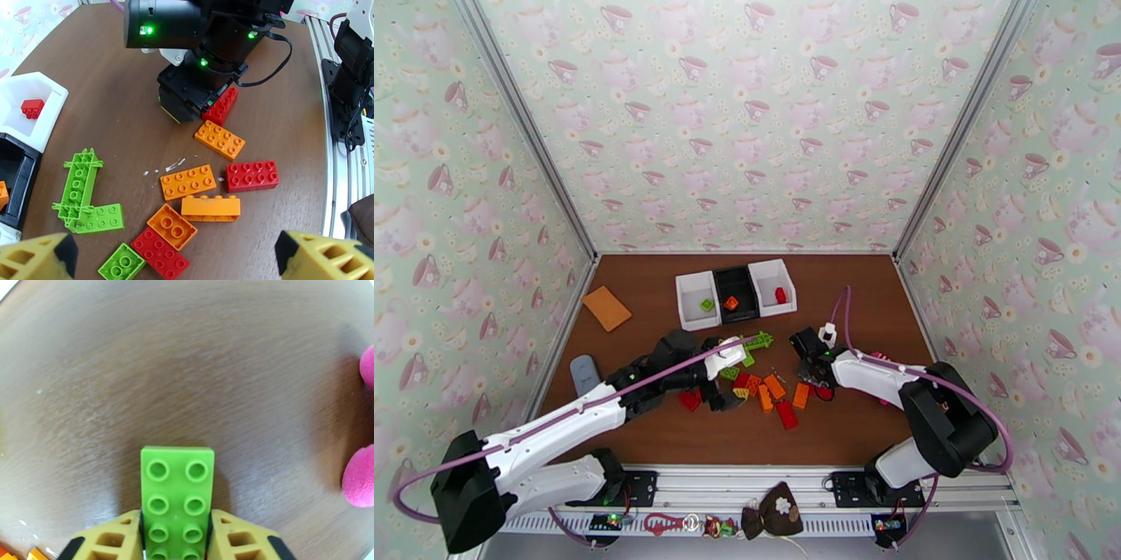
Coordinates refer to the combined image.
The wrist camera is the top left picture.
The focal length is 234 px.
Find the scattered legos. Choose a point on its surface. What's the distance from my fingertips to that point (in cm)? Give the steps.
Where the fingertips would meet: pixel (175, 253), depth: about 9.0 cm
Scattered legos: pixel (187, 181), depth: about 27.9 cm
Ahead = object depth - fingertip depth = 27.9 - 9.0 = 18.9 cm
Right of the fingertips: about 1.9 cm
Down from the fingertips: about 0.3 cm
Straight-line distance = sqrt(ahead^2 + right^2 + down^2) = sqrt(18.9^2 + 1.9^2 + 0.3^2) = 19.0 cm
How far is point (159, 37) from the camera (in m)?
0.15
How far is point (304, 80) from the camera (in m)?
0.36
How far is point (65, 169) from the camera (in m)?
0.32
